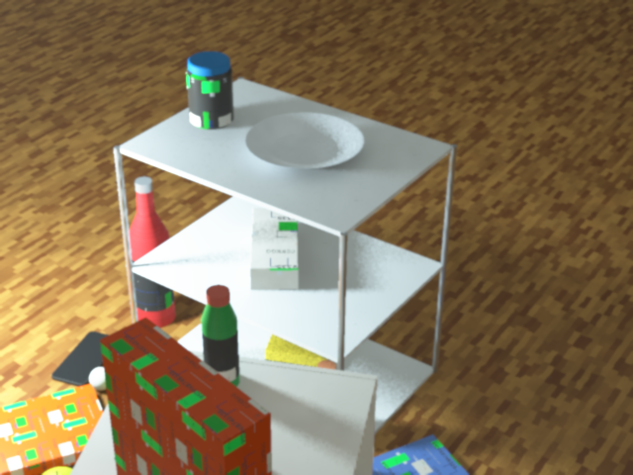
What's the z-distance of the ball near (98, 379) from the camera? In feet, please. Tell me briefly. The distance between the lens and the ball near (98, 379) is 6.4 feet.
What's the z-distance of the plate near (305, 140) from the camera? In feet, please. Tell me briefly. The distance between the lens and the plate near (305, 140) is 5.8 feet.
What's the z-distance of the point at (7, 417) from the camera? In feet, please. Tell me briefly. The distance between the lens and the point at (7, 417) is 6.1 feet.
What's the z-distance of the jar near (210, 90) from the camera? In feet, please. Tell me briefly. The distance between the lens and the jar near (210, 90) is 5.8 feet.
